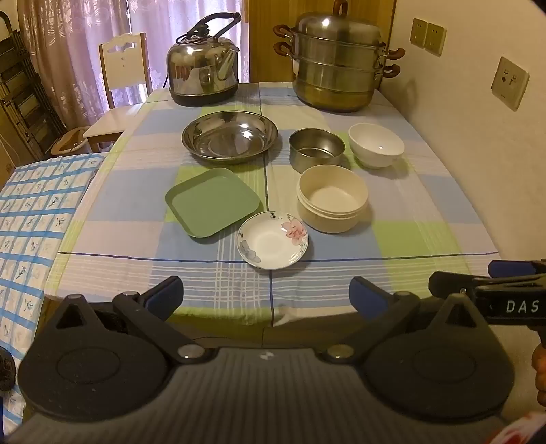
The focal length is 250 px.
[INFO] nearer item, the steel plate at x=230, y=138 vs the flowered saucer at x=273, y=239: The flowered saucer.
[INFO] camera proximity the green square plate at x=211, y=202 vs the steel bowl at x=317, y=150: The green square plate.
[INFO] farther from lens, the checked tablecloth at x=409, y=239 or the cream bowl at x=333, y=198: The cream bowl.
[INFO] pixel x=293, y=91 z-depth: 762 mm.
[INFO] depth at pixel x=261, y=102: 701 mm.
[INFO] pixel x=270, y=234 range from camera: 384 mm.
